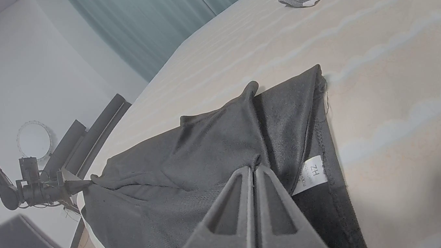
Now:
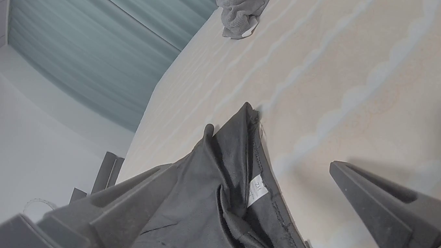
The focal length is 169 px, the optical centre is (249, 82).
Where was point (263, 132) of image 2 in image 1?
[329, 106]
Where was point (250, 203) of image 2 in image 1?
[298, 190]
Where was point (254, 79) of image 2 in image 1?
[319, 47]
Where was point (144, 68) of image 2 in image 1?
[176, 23]
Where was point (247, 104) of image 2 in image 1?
[318, 66]
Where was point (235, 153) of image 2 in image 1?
[288, 122]
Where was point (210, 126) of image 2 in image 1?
[254, 84]
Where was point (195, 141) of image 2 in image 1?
[227, 99]
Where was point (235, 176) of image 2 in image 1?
[281, 151]
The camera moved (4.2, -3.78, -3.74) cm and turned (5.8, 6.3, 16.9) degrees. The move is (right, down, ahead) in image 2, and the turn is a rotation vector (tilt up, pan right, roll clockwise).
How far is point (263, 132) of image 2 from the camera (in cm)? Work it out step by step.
In image 1: (329, 106)
Lens distortion: too large to triangulate
Depth ≈ 17.7 cm
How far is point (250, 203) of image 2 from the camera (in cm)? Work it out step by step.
In image 1: (298, 190)
Lens distortion: too large to triangulate
Depth ≈ 13.3 cm
